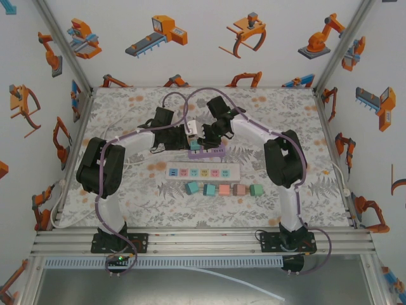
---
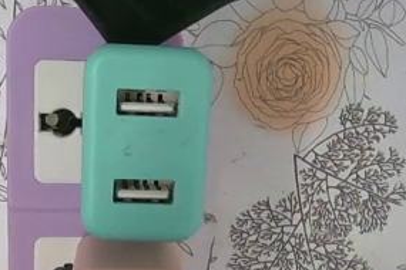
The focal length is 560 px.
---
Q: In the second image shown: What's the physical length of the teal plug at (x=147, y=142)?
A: roughly 3.9 cm
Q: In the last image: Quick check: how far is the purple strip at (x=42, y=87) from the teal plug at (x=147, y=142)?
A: roughly 5.2 cm
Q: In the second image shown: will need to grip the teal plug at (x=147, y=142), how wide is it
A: roughly 2.6 cm
